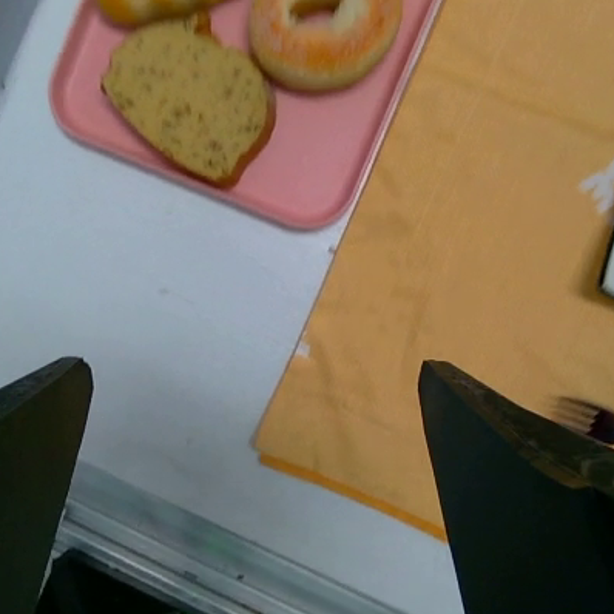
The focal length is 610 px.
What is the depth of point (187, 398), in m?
0.420
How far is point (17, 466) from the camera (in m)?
0.110
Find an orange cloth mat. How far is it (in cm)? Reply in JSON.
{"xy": [486, 238], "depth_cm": 40.0}
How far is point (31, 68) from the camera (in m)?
0.420
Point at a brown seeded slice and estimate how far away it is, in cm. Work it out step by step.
Location: (188, 116)
Edge pixels: (131, 33), (253, 155)
Size in pixels = √((253 - 131)² + (155 - 33)²) = 173 px
Physical size ≈ 11.2 cm
Depth = focal length × physical size / size in pixels = 610 × 11.2 / 173 = 39.5 cm
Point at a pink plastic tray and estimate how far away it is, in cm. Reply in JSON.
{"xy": [317, 159], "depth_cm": 40.7}
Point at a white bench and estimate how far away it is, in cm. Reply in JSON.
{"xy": [131, 315], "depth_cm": 42.1}
